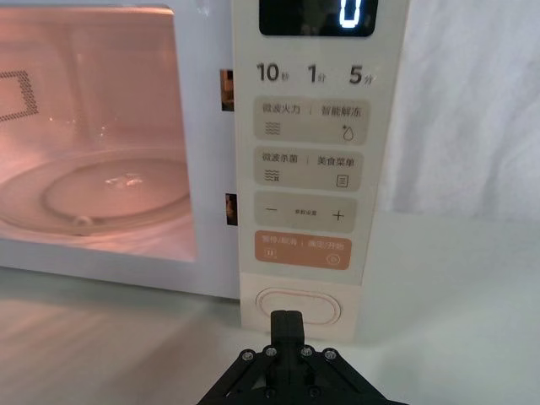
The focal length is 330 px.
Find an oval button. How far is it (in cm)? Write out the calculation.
Position in the image: (319, 308)
Edges: (257, 301), (340, 311)
Span in the image = sqrt((340 - 257)^2 + (311 - 301)^2) = 84 px
Physical span: about 5.7 cm
Depth = focal length * physical span / span in the image = 330 * 5.7 / 84 = 22.4 cm
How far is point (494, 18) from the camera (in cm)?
40.8
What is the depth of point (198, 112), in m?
0.181
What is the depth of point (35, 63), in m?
0.426
